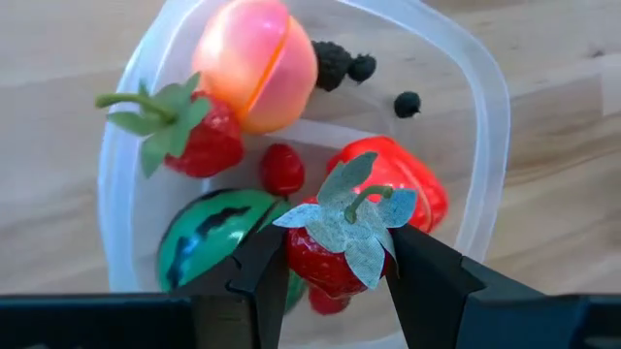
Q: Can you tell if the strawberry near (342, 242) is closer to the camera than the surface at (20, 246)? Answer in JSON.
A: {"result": true}
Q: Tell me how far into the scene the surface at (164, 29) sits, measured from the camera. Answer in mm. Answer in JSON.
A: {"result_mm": 151}
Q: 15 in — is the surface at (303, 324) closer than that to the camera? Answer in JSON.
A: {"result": true}
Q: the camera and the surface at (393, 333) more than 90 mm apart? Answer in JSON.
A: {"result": true}
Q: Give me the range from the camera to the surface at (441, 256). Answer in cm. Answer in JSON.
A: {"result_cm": 7.4}
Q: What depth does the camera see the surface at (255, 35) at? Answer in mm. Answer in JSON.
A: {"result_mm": 119}
